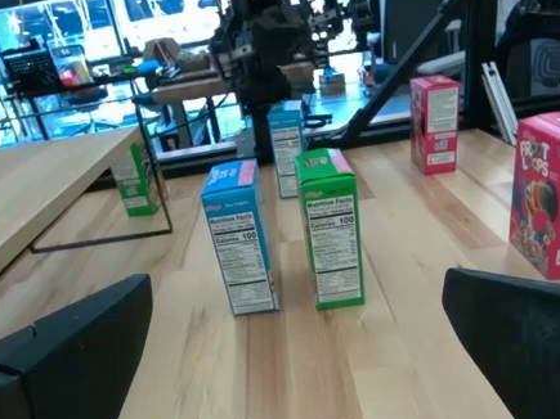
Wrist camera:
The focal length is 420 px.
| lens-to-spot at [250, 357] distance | 34.6 centimetres |
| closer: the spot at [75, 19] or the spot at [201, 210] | the spot at [201, 210] |
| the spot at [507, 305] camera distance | 8.4 centimetres |
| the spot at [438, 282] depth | 39.8 centimetres |
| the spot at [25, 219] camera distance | 26.8 centimetres |
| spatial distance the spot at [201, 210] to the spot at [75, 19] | 392.6 centimetres |
